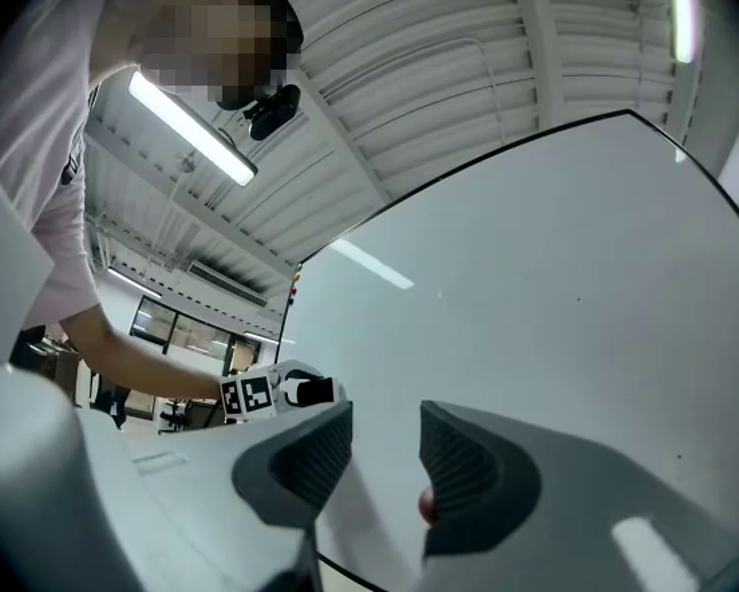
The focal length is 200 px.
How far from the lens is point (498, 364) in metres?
0.23

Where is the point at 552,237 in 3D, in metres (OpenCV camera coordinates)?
(0.283, -0.094, 0.240)

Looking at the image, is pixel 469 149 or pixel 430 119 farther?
pixel 469 149

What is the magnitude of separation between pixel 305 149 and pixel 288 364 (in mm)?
1774

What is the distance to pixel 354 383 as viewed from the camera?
15.31 inches

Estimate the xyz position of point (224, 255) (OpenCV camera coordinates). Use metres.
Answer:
(-2.196, -0.621, 2.710)

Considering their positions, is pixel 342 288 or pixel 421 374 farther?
pixel 342 288

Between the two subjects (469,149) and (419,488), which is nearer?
(419,488)

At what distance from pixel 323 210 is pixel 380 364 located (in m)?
2.05

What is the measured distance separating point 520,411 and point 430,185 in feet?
1.74

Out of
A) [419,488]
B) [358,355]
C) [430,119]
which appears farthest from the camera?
[430,119]

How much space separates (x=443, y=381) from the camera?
0.909 ft

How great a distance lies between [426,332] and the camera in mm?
331

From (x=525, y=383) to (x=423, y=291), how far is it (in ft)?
0.75

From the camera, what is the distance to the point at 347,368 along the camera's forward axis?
41.8 centimetres

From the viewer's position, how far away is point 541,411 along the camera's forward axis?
6.87 inches

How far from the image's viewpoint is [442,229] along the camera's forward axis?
15.65 inches

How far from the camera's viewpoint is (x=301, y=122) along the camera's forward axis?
1260mm

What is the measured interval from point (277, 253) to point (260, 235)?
1.279ft

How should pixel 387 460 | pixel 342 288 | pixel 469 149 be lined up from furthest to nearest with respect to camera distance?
1. pixel 469 149
2. pixel 342 288
3. pixel 387 460

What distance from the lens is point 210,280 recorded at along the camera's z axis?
9.113 feet

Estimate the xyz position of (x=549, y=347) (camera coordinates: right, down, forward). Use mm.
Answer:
(229, 65, 198)

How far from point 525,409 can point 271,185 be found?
7.554 ft
